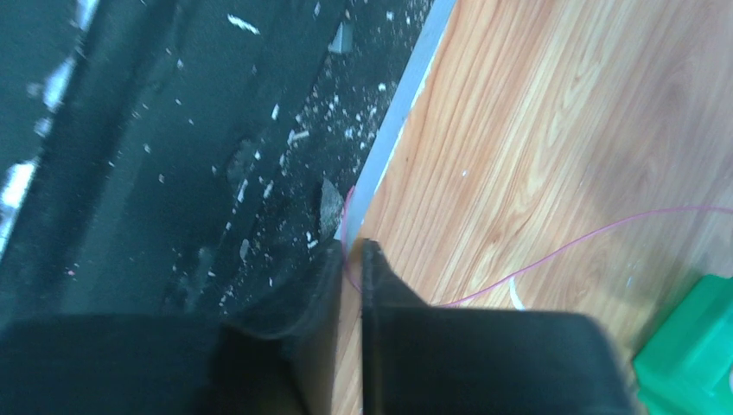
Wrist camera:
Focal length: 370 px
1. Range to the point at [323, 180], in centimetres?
Approximately 14.8 cm.
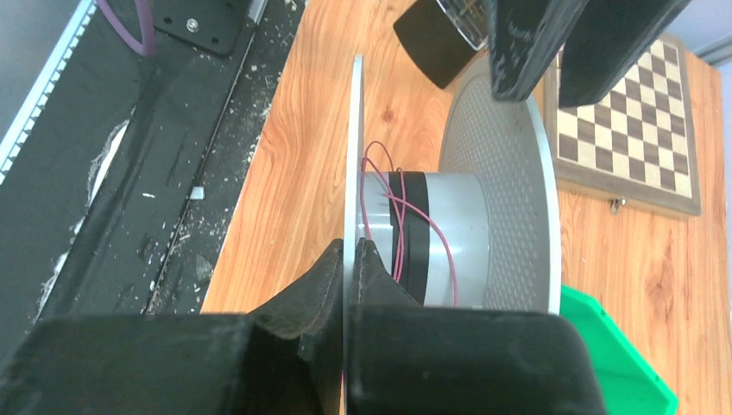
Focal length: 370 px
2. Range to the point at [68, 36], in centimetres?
Approximately 29.2 cm.
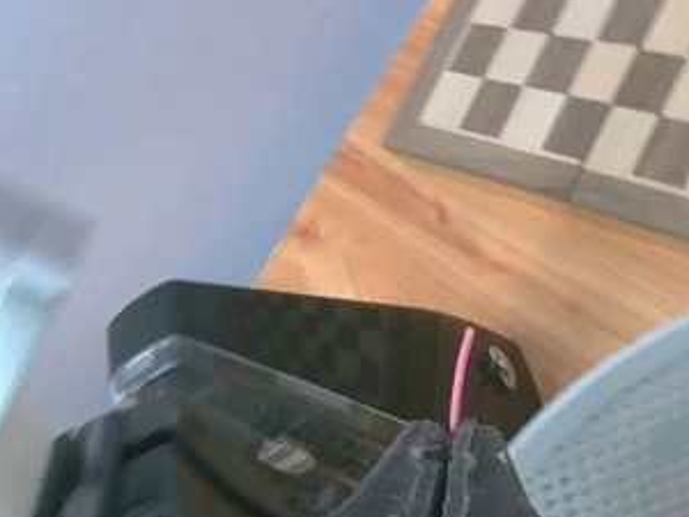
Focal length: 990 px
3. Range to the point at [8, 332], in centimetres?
Approximately 16.5 cm.
